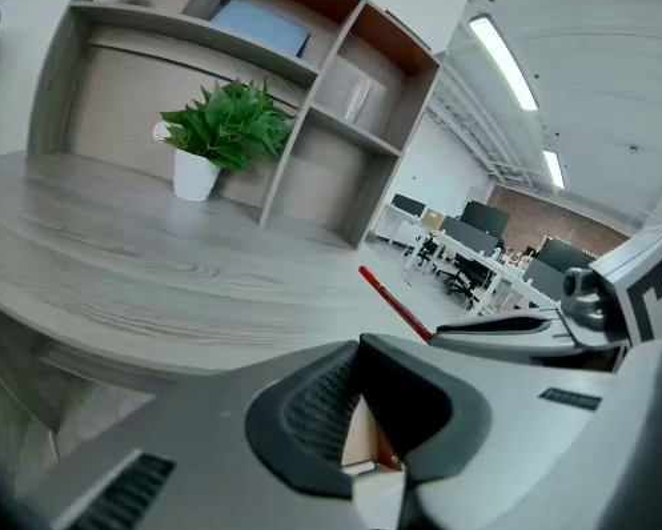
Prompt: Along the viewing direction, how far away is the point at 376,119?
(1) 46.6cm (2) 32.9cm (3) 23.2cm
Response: 1

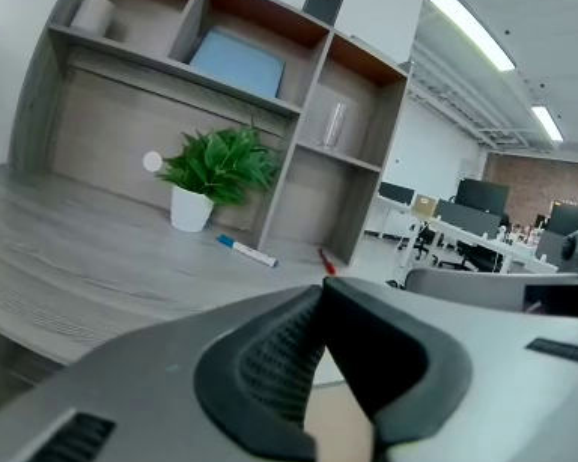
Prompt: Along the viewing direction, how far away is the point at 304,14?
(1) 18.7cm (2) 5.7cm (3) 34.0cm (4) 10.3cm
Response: 3

